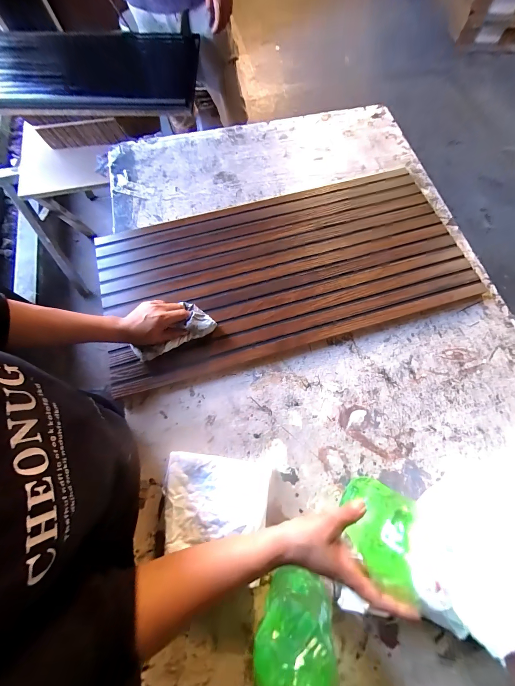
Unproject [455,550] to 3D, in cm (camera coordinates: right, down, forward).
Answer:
(28.7, 30.1, 38.9)

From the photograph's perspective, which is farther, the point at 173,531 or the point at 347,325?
the point at 347,325

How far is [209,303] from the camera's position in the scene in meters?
0.540

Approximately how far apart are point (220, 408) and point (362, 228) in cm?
50.8

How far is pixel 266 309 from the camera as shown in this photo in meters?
0.542

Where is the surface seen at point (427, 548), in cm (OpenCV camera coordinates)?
(24.9, 30.1, 39.2)

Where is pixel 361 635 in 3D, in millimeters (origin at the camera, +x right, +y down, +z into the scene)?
(149, 418, 383)

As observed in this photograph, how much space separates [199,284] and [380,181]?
1.711 feet

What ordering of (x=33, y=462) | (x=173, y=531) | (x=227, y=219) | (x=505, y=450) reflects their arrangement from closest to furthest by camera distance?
(x=33, y=462)
(x=173, y=531)
(x=505, y=450)
(x=227, y=219)

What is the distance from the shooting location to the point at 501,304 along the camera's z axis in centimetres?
57.1

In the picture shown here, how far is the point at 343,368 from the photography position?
0.515 meters

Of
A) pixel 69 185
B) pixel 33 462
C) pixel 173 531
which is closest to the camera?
pixel 33 462

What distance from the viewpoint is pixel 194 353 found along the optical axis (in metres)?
0.509

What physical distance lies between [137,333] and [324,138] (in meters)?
0.713

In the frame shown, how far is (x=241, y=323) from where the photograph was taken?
52.7cm

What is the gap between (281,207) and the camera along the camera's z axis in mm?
637

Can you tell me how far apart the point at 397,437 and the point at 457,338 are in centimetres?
24.5

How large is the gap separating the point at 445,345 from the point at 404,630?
0.464m

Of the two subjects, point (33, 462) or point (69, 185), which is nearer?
point (33, 462)

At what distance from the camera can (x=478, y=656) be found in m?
0.372

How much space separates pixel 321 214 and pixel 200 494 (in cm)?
62.8

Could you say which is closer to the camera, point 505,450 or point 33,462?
point 33,462

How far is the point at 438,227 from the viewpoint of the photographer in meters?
0.615
